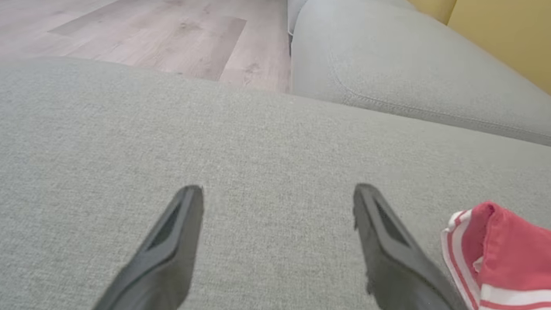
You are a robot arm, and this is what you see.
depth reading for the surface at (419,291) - 7 centimetres
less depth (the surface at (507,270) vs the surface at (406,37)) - The surface at (507,270)
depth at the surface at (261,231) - 25 centimetres
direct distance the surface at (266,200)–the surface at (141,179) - 9 centimetres
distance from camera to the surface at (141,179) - 27 centimetres
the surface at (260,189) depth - 28 centimetres
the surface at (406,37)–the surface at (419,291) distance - 99 centimetres
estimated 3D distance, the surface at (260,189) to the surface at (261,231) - 4 centimetres
